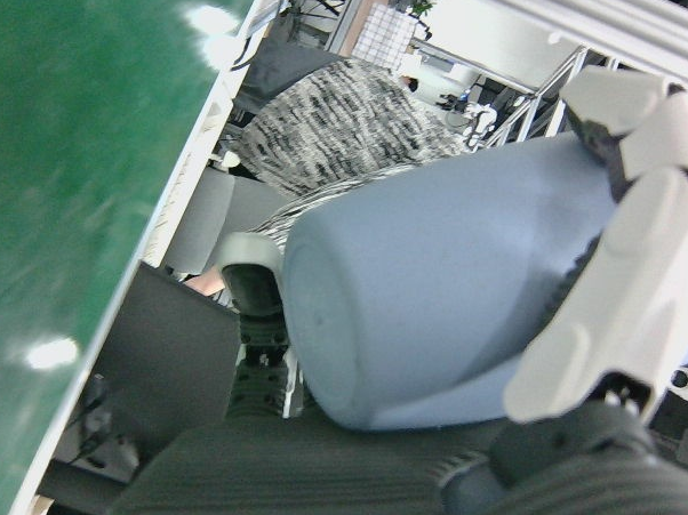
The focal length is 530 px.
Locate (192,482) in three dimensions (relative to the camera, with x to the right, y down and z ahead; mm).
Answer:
(-27, 40, 95)

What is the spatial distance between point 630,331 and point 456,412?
44 mm

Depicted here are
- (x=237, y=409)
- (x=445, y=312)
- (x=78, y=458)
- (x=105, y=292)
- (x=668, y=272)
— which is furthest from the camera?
(x=78, y=458)

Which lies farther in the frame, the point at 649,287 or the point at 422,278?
the point at 422,278

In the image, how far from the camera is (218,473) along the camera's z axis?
0.096 metres

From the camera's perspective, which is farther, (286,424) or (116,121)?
(116,121)

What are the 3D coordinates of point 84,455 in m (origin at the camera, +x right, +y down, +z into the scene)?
(-0.341, 0.259, 0.695)

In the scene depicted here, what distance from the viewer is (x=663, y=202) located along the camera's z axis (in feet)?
0.265

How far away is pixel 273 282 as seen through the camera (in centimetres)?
16.4

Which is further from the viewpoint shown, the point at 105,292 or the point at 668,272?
the point at 105,292

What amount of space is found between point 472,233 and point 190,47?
0.182 metres

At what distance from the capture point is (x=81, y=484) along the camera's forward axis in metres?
0.596

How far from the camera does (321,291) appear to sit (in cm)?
11.6

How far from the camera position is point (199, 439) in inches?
4.16

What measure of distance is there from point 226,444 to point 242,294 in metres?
0.071

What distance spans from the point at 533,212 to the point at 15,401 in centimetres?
20.8

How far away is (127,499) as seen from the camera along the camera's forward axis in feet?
0.312

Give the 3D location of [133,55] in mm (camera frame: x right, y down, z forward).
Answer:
(-75, -72, 191)

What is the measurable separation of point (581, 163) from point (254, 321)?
110 mm

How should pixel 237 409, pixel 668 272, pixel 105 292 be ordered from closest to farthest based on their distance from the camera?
pixel 668 272 → pixel 237 409 → pixel 105 292

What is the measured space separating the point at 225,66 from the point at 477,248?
23.2cm

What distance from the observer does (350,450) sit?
0.099m

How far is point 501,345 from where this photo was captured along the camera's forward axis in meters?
0.108
